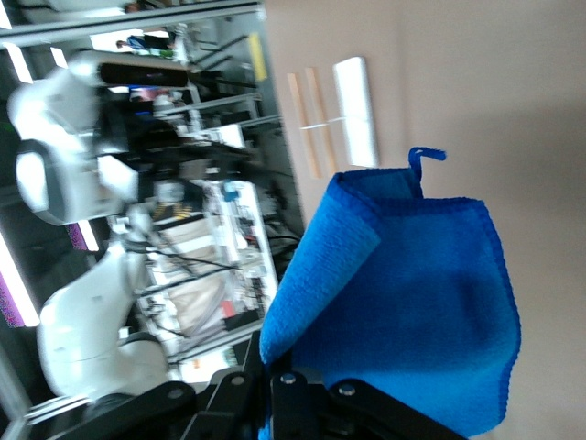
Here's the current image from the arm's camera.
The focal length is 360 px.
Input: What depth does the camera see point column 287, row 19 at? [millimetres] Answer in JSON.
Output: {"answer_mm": 1026}
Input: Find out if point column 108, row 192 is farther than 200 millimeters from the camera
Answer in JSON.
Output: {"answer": true}
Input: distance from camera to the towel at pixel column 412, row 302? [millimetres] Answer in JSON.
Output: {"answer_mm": 163}
